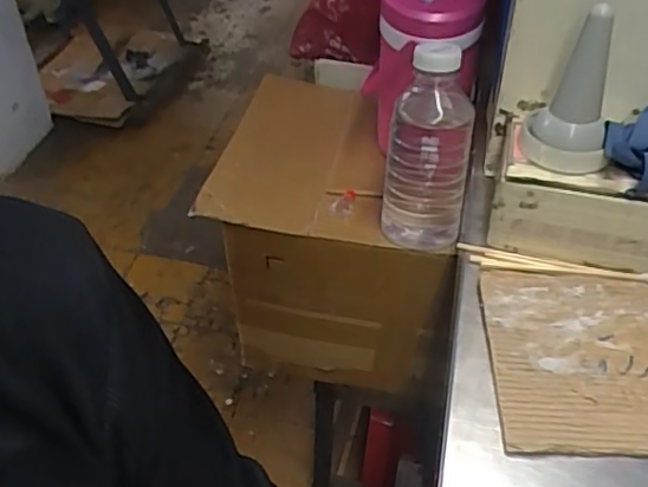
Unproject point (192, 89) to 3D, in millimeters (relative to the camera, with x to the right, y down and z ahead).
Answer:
(-506, -592, 2566)

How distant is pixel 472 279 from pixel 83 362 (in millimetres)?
466

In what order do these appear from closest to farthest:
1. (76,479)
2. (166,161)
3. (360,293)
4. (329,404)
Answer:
(76,479), (360,293), (329,404), (166,161)

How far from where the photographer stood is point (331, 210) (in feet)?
2.770

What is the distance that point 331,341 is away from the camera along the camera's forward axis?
3.005 feet

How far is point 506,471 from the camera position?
1.565 feet

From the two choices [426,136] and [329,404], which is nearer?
[426,136]

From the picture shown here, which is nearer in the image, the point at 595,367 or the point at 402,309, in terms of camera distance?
the point at 595,367

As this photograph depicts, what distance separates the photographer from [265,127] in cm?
98.7

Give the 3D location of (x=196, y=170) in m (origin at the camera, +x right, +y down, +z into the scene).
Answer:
(-0.395, -0.226, 2.076)

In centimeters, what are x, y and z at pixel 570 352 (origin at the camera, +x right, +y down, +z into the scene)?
(20.1, 8.9, 54.4)

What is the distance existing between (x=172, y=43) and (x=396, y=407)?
2178 millimetres

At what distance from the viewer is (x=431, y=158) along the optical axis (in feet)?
2.329

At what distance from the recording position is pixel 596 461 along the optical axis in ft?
1.578

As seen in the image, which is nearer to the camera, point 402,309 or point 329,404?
point 402,309

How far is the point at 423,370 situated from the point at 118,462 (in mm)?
735

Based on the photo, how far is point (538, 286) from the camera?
599 millimetres

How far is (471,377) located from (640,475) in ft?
0.442

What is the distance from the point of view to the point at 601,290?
596 millimetres

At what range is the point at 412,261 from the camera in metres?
0.779

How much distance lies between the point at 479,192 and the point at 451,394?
278 millimetres

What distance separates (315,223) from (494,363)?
33.0 centimetres

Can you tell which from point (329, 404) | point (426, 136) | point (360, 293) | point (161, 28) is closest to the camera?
point (426, 136)
